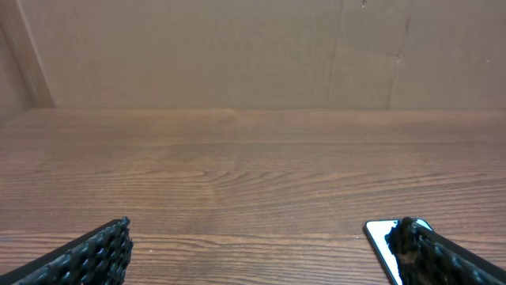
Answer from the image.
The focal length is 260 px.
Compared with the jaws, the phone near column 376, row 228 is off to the right.
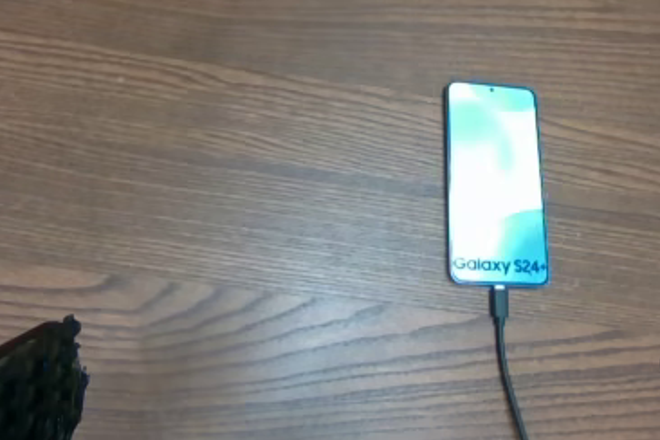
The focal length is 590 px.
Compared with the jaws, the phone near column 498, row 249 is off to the right.
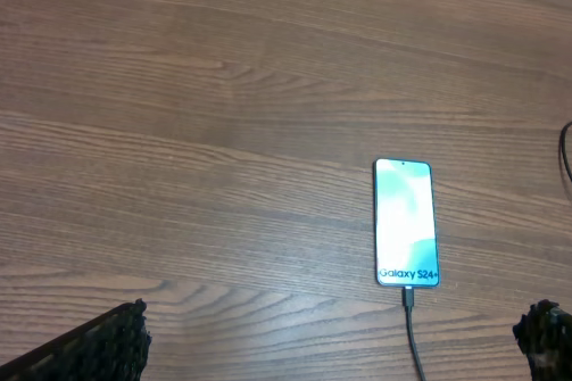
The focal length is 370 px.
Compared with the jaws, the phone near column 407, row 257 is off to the right.
